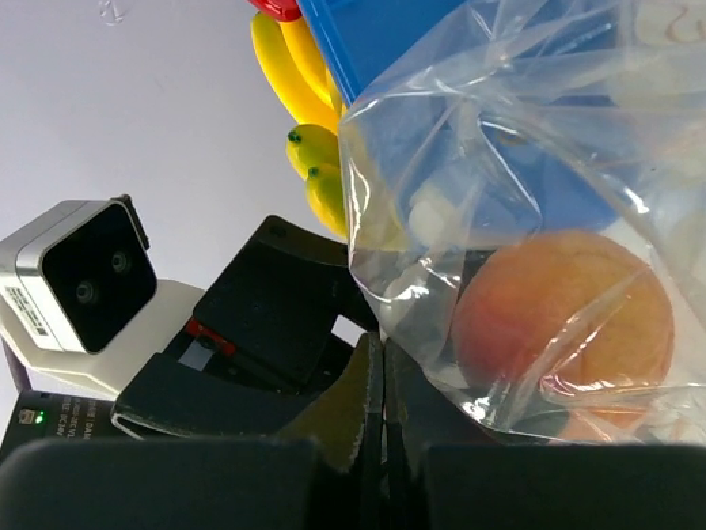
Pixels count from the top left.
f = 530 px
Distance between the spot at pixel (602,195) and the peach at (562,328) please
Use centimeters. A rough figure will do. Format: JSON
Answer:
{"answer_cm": 6}
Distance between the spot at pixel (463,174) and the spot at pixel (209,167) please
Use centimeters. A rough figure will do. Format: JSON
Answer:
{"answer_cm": 46}
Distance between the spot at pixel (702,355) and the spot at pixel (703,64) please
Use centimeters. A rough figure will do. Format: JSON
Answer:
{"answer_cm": 10}
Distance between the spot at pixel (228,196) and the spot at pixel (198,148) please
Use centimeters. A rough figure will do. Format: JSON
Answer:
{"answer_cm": 6}
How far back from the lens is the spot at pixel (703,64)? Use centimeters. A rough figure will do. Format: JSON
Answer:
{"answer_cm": 16}
